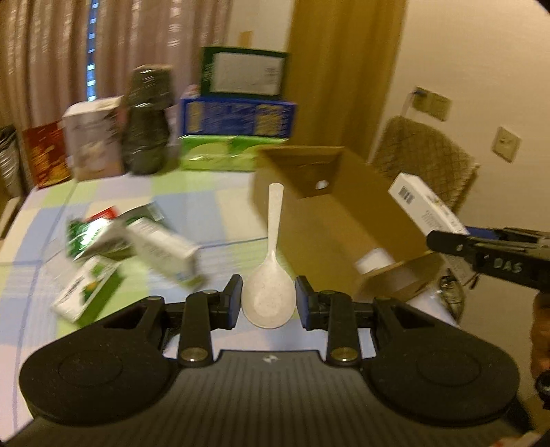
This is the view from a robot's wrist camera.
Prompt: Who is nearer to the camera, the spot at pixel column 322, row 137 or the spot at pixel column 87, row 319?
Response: the spot at pixel column 87, row 319

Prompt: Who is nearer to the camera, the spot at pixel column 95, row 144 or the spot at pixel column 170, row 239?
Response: the spot at pixel column 170, row 239

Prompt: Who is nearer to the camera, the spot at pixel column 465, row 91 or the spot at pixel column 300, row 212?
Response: the spot at pixel column 300, row 212

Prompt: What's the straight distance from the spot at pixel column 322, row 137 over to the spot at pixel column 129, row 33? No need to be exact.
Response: 1.21 m

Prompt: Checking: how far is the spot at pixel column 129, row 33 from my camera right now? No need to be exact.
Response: 0.98 m

